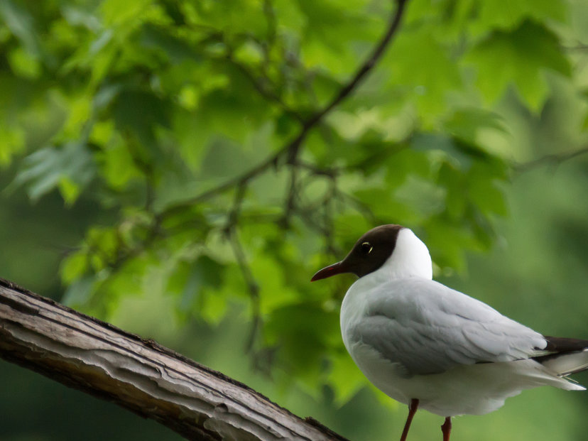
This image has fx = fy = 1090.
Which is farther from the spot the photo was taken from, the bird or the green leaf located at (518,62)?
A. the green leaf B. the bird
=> A. the green leaf
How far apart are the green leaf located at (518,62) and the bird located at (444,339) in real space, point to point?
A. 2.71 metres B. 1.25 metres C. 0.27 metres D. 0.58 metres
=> D. 0.58 metres
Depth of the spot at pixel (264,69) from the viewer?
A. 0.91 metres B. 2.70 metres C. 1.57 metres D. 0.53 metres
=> C. 1.57 metres
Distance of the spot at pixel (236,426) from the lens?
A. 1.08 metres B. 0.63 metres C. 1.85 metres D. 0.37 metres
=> A. 1.08 metres
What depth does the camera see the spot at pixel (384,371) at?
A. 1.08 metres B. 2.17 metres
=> A. 1.08 metres
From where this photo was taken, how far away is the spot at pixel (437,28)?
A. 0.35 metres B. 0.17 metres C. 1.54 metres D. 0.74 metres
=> C. 1.54 metres
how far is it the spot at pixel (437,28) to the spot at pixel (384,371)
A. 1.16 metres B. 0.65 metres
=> B. 0.65 metres
